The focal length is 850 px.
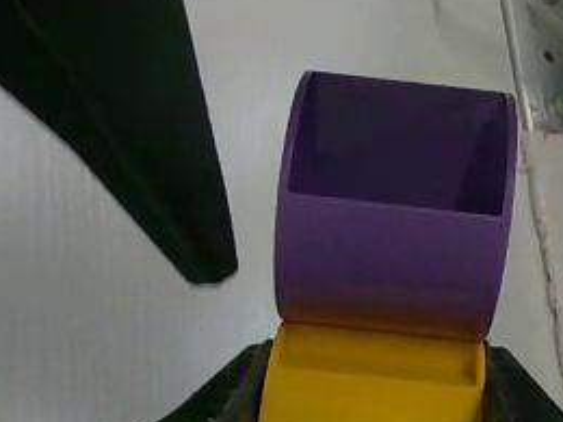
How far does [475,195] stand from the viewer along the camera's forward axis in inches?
4.82

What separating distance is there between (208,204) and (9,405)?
0.523 feet

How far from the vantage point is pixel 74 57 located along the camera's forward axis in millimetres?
120

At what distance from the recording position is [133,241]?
31.5 centimetres

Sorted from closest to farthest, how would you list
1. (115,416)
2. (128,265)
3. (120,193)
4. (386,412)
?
(386,412)
(120,193)
(115,416)
(128,265)

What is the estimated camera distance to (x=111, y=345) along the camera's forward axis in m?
0.299

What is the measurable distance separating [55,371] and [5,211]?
57mm

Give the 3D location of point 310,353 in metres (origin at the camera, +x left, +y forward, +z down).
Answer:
(-0.004, 0.123, 0.021)

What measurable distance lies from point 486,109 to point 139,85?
0.053 metres

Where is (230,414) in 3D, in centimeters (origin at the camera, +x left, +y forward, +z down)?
(0.6, 11.1, 2.6)

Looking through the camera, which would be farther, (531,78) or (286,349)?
(531,78)

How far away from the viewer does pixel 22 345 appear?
0.948 feet

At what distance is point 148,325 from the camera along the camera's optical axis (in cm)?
30.6

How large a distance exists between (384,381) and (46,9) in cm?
6.6

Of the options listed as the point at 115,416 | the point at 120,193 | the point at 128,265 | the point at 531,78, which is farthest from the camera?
the point at 531,78

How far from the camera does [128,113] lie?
132 mm

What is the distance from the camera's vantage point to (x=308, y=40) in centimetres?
37.5

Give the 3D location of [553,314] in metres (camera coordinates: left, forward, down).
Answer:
(-0.123, 0.370, 0.047)

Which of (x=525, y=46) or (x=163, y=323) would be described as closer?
(x=163, y=323)

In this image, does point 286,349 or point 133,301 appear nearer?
point 286,349

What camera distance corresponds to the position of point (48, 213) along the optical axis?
12.12 inches

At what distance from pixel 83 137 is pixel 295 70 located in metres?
0.243

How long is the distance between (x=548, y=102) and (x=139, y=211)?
0.312 metres
